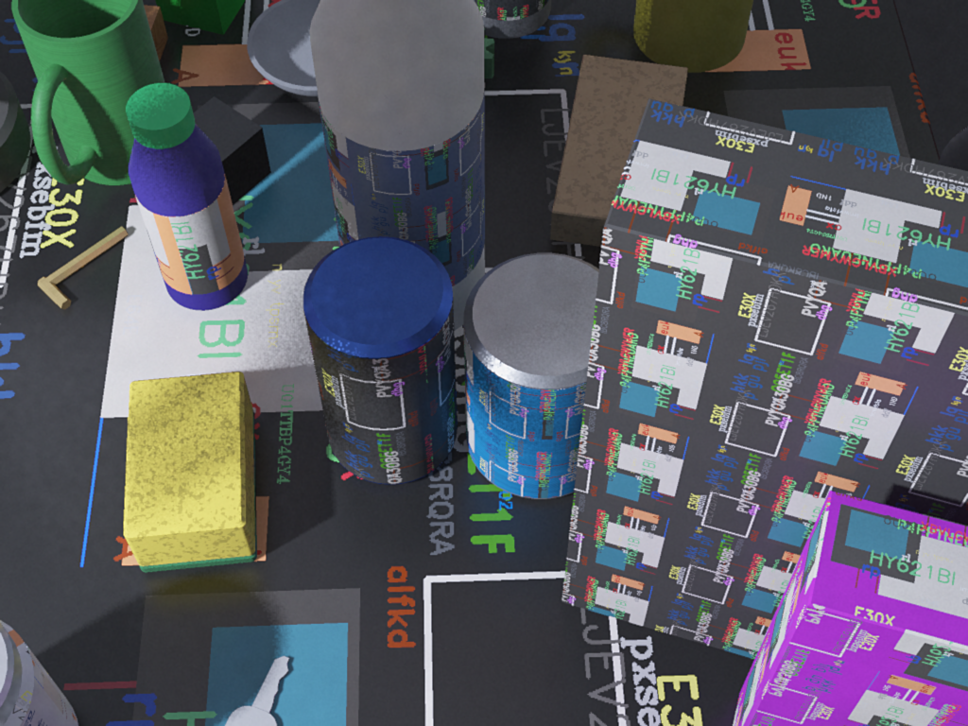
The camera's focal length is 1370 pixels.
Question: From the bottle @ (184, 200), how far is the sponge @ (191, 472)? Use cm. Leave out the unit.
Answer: 13.3

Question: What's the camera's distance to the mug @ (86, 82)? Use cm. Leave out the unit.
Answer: 72.5

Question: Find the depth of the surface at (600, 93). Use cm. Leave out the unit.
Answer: 79.9

